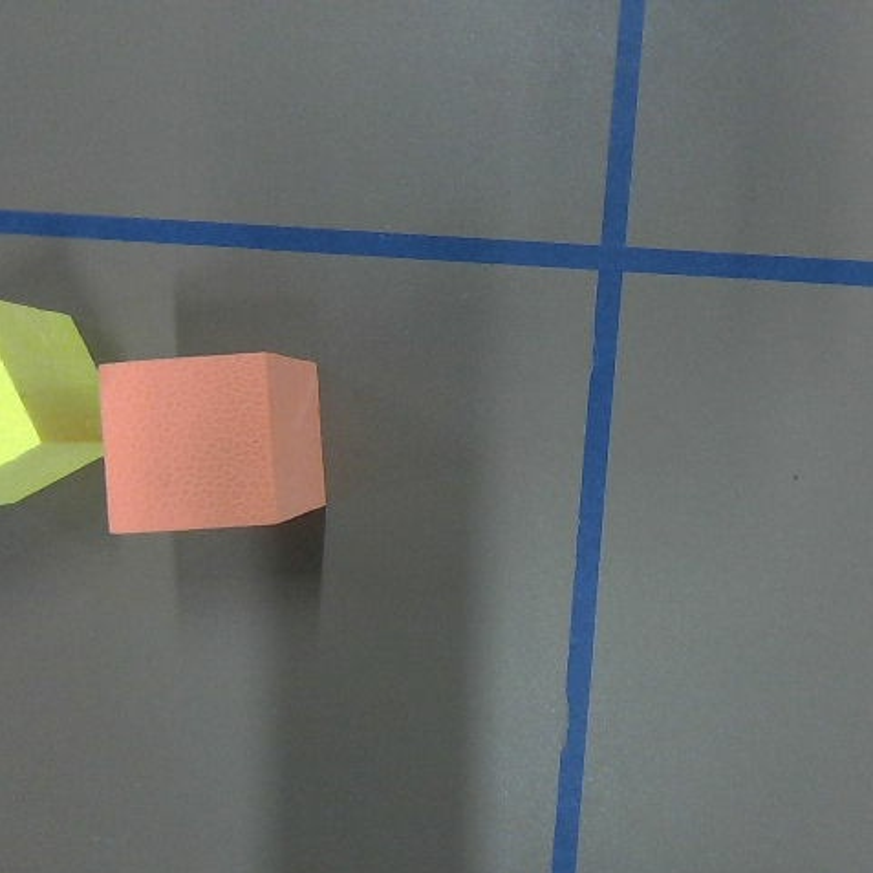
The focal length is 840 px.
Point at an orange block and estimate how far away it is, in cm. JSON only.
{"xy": [209, 438], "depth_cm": 29.4}
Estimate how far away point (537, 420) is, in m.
0.35
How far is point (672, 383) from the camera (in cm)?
34.6
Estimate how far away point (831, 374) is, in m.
0.34
